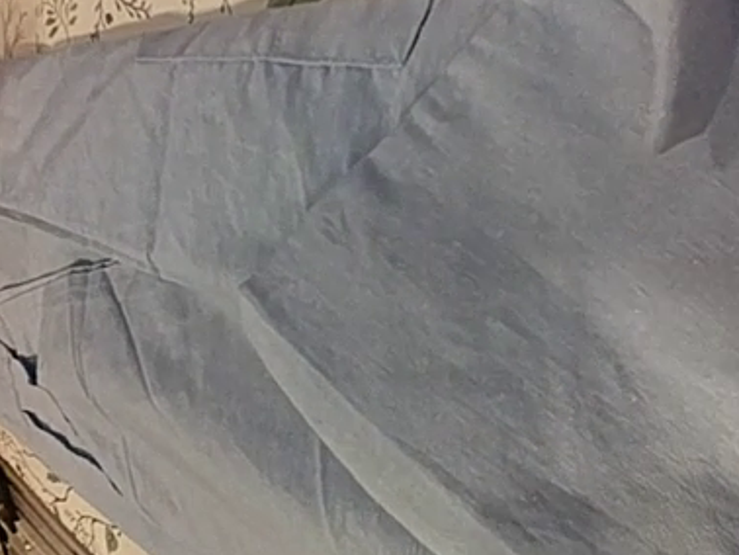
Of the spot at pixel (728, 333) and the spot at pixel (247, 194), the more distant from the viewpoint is the spot at pixel (247, 194).
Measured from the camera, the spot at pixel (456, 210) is 6.2 in away.
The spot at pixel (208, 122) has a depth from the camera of 8.1 in.
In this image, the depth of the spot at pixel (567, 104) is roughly 5.3 in.
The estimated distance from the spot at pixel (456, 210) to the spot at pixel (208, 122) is 3.7 in.
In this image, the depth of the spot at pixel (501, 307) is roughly 6.1 in.
